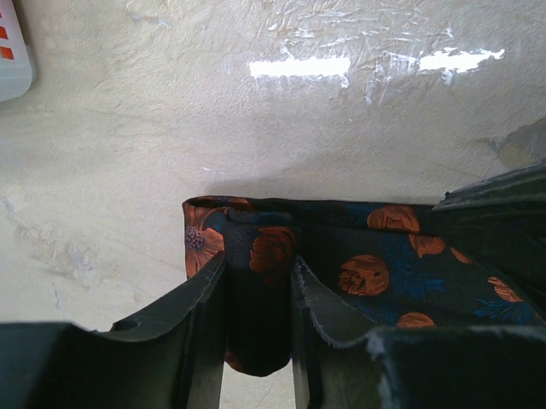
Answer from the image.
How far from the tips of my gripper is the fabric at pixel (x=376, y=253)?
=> 5.2 cm
